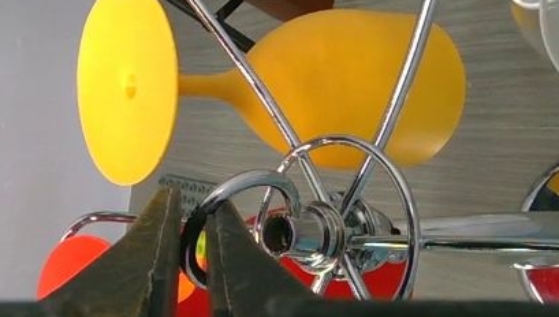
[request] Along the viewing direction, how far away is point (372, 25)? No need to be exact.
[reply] Roughly 11 in.
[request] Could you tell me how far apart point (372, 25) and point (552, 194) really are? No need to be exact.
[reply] I get 9 in.
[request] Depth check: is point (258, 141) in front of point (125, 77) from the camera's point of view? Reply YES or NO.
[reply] NO
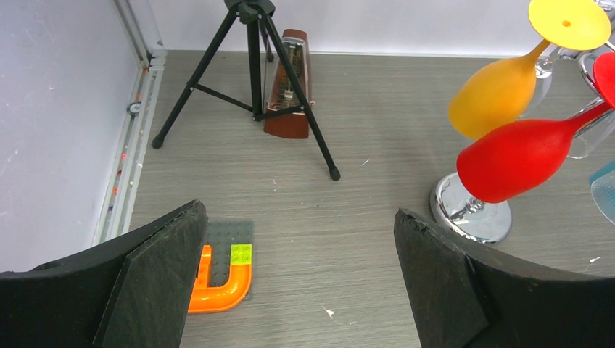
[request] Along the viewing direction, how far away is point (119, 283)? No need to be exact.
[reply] Roughly 3 in.
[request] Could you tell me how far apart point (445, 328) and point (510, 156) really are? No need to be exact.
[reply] I get 11 in.
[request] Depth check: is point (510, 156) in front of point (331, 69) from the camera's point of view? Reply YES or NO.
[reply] YES
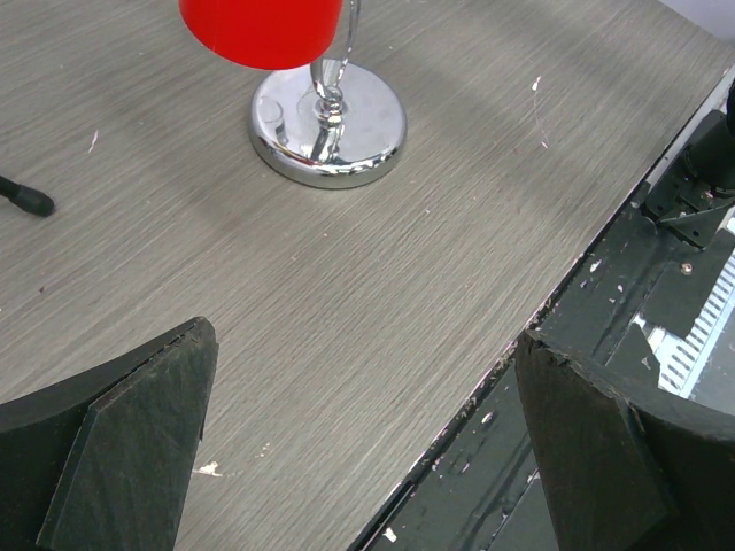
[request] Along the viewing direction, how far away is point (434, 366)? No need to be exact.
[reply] Roughly 15 in.
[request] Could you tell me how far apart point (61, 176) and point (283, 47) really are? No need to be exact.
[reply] I get 10 in.
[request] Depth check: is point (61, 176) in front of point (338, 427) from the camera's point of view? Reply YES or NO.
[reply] NO
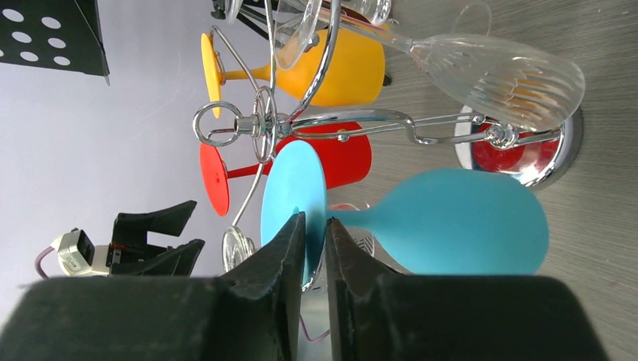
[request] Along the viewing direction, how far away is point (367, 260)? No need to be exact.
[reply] Roughly 3 in.
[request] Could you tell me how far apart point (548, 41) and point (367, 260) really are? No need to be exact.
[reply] I get 16 in.
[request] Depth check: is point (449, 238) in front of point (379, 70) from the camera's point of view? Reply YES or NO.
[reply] YES
